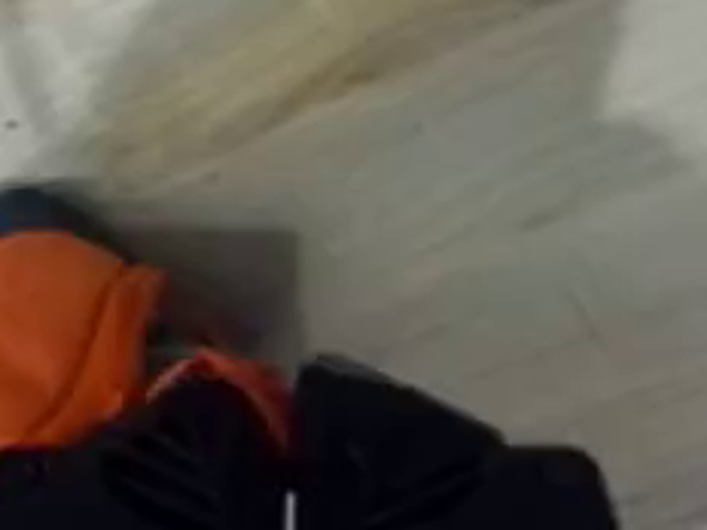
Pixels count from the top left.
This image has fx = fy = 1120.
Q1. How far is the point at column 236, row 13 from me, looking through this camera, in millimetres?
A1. 249mm

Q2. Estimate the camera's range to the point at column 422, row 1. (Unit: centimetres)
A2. 24.7cm

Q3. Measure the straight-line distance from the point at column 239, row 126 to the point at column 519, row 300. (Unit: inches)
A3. 3.1in

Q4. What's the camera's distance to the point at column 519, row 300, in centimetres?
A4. 26.9cm

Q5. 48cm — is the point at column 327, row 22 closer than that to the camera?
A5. yes

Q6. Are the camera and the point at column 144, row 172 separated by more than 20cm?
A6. yes

